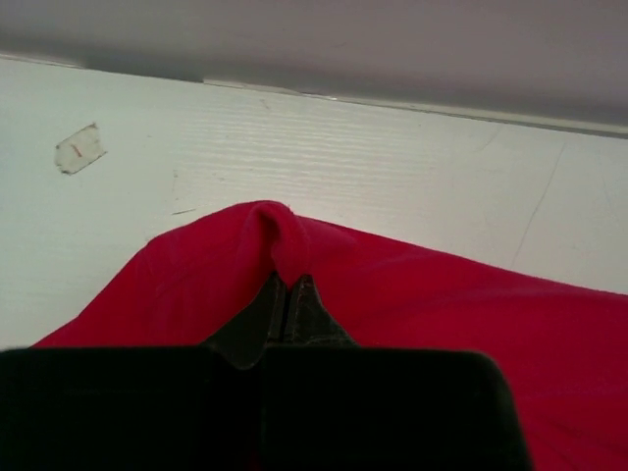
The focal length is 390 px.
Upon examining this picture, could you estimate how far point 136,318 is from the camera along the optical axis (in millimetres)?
186

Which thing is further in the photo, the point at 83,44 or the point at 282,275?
the point at 83,44

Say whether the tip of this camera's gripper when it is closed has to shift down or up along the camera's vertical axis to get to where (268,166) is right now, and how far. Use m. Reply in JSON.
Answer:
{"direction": "up", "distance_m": 0.060}

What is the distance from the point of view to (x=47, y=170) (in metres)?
0.216

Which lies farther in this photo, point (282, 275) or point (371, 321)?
point (371, 321)

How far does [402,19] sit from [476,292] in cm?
14.0

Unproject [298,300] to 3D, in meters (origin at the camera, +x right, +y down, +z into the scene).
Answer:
(-0.002, 0.018, 0.111)

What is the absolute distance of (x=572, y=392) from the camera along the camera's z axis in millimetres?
185

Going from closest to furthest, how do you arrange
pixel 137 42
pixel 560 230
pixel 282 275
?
pixel 282 275 → pixel 137 42 → pixel 560 230

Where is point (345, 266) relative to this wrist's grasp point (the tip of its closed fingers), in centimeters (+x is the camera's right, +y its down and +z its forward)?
(2.5, -0.3, 4.5)

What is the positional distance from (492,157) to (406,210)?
7.0cm

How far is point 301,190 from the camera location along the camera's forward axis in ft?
0.751

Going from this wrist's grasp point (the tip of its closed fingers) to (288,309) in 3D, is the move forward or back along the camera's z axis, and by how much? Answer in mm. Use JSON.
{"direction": "back", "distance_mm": 45}

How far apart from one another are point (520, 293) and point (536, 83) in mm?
126

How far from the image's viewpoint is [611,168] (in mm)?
254

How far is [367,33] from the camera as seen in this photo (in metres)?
0.195

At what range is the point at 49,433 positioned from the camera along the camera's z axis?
30mm

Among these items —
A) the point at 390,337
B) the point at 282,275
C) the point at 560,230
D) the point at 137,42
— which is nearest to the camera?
the point at 282,275

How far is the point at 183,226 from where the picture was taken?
0.678 feet

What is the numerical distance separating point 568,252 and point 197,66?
0.844 feet

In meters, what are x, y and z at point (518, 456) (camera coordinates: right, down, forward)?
(0.017, 0.017, 0.030)

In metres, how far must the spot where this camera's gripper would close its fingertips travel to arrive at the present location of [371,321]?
0.057

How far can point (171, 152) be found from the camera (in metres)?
0.224

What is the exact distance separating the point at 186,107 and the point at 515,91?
0.201 meters

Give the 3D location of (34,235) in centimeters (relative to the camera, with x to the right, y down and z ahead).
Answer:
(-14.9, -0.2, 20.9)

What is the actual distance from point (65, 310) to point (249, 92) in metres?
0.162

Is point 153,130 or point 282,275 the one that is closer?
point 282,275
